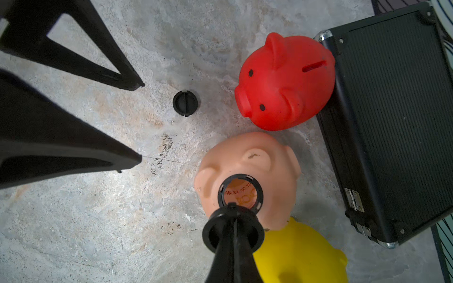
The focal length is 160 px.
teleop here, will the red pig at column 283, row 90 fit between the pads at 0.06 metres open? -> No.
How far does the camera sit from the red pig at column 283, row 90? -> 160 millimetres.
